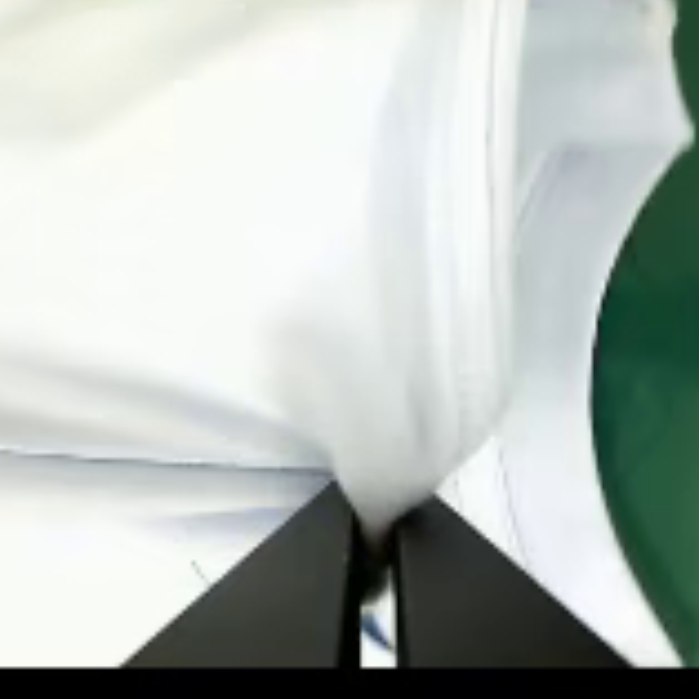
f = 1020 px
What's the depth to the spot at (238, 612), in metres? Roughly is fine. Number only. 0.12
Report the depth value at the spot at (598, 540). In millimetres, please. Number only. 262
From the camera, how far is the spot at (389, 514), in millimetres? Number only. 149
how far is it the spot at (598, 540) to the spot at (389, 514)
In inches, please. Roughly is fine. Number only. 5
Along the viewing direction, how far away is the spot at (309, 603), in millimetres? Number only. 118
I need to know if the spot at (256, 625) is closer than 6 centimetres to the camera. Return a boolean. false
